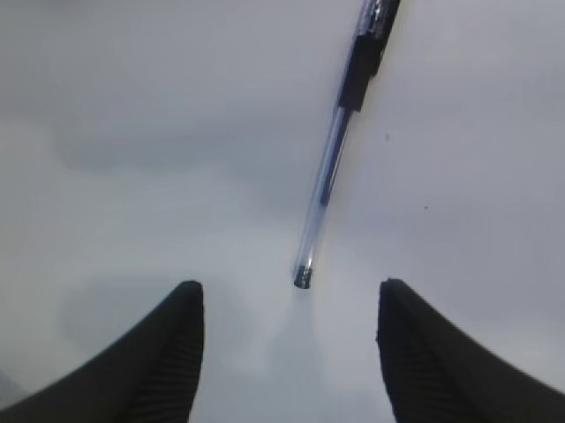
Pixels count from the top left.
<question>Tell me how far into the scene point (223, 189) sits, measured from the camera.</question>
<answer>Around 203 millimetres</answer>
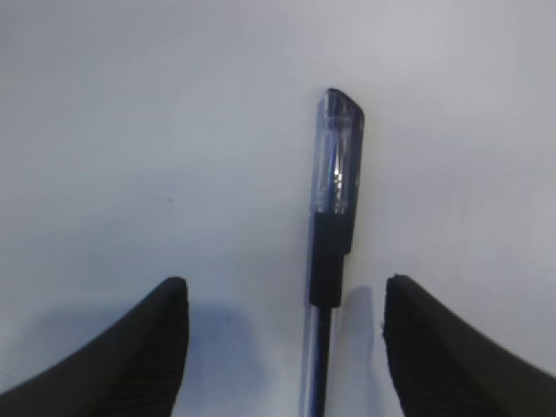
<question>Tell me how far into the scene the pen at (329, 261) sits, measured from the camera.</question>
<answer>Around 134 millimetres</answer>
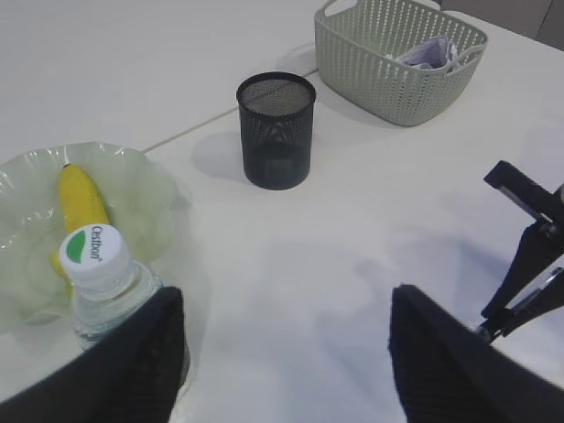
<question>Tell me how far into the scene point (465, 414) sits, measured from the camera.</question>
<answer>Around 77 millimetres</answer>
